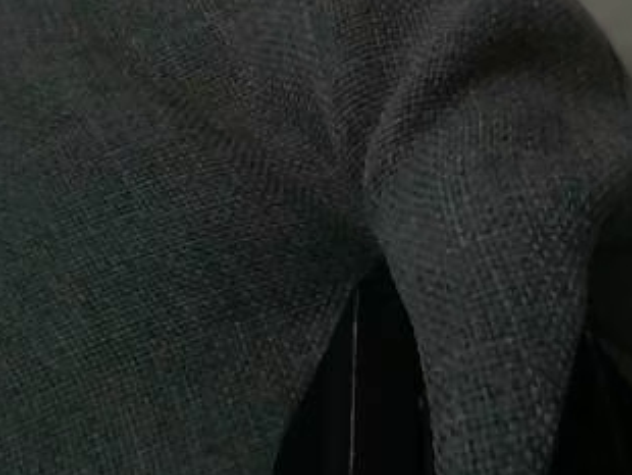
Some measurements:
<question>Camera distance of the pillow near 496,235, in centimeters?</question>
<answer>About 7.9 centimeters</answer>
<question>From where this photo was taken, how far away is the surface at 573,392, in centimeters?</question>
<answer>About 7.3 centimeters</answer>
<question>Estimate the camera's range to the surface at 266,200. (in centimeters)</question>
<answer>About 10.7 centimeters</answer>
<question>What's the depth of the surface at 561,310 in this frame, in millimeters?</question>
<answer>About 75 millimeters</answer>
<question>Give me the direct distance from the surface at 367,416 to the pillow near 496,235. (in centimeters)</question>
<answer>About 2.1 centimeters</answer>
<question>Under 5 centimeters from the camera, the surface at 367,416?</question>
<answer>No</answer>
